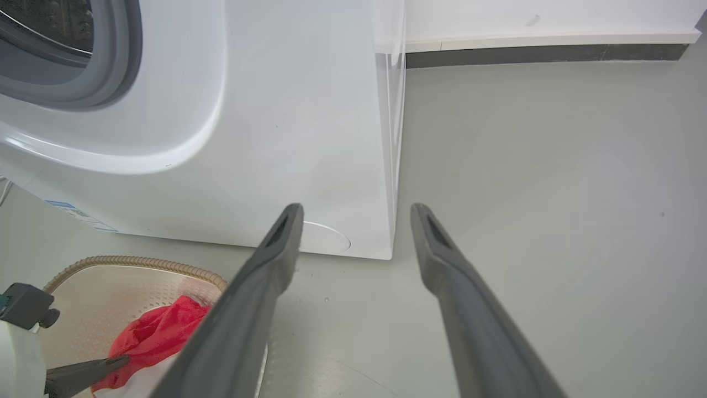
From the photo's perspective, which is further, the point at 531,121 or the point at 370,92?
the point at 531,121

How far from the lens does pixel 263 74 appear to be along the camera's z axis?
180mm

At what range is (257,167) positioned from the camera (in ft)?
0.88

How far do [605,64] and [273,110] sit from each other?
0.85 m

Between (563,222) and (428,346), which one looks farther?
(563,222)

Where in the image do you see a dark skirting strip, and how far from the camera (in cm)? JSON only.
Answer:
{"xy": [547, 53], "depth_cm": 65.8}

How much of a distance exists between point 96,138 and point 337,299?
378 millimetres

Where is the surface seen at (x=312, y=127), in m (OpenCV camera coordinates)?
(-0.030, -0.054, 0.214)

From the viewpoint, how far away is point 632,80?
1.955 feet

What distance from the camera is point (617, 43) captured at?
0.60 meters

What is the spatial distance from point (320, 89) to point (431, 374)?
37.2 cm

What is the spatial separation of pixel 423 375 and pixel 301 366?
0.17 metres

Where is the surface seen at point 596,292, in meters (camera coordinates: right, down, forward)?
(0.353, 0.138, 0.375)

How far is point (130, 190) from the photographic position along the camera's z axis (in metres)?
0.36

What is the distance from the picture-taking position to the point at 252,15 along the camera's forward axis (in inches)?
5.87

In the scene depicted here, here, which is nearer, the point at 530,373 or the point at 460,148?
the point at 530,373

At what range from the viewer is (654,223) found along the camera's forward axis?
0.41 meters

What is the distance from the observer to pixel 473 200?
493 millimetres
